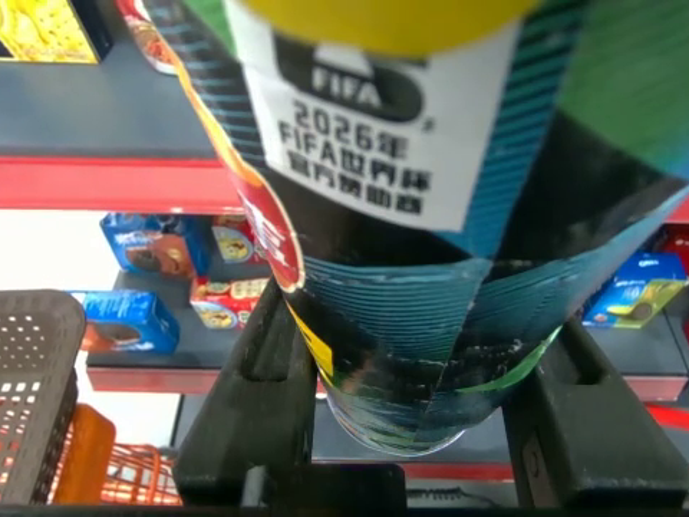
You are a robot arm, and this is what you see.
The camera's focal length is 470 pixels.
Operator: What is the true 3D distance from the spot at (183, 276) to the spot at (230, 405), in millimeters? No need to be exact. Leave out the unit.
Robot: 690
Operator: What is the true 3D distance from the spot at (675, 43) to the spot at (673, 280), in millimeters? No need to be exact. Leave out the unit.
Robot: 677
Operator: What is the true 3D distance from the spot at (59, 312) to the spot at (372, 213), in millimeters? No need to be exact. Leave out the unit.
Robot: 336
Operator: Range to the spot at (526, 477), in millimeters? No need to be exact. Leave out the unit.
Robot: 82
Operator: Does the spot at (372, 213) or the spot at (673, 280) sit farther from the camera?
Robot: spot at (673, 280)
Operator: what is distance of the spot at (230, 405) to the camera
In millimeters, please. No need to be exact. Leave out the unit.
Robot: 76
